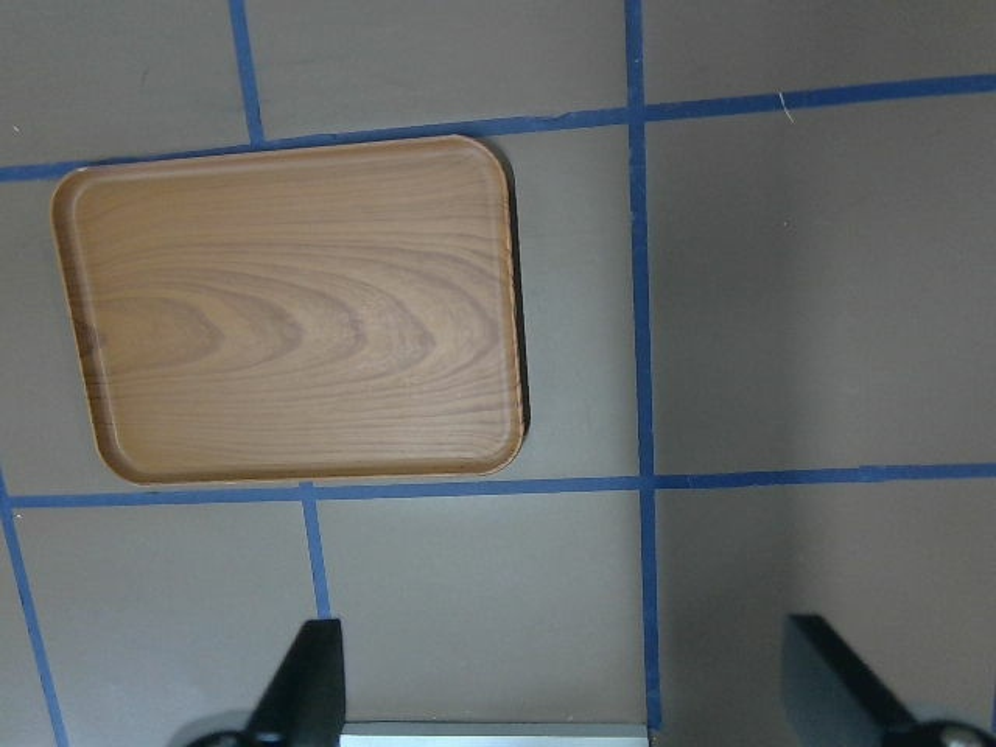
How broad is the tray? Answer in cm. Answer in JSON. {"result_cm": 30.6}
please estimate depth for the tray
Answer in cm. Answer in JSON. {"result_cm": 48.5}
